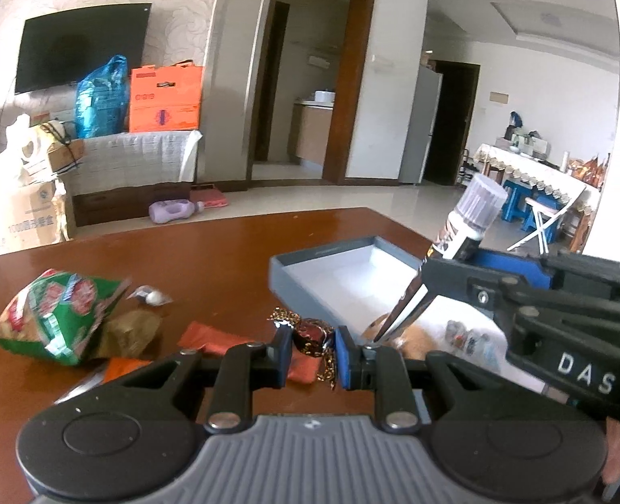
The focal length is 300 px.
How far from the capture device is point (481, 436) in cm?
4.7

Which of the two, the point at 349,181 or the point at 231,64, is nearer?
the point at 231,64

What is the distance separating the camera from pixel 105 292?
0.734 ft

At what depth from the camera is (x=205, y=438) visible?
0.050 m

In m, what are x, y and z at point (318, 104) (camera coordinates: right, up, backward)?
(0.091, 1.682, -3.125)

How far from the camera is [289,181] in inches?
108.23

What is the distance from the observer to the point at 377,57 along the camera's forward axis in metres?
2.442

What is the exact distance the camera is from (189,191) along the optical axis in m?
1.687

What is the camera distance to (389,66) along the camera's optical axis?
2.575 meters

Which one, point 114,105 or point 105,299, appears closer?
point 105,299

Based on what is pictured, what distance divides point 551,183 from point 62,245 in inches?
112.28

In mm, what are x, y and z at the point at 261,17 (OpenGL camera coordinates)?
(-366, 1745, -1702)

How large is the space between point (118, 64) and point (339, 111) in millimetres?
2046

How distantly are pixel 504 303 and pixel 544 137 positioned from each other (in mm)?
4651

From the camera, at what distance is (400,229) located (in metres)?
0.607

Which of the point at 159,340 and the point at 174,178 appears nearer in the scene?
the point at 159,340

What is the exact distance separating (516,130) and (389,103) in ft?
7.140

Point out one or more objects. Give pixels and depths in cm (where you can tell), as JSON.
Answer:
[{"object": "wrapped candy", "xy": [312, 335]}, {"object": "grey tray", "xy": [306, 274]}, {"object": "wooden table", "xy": [209, 250], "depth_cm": 41.3}]
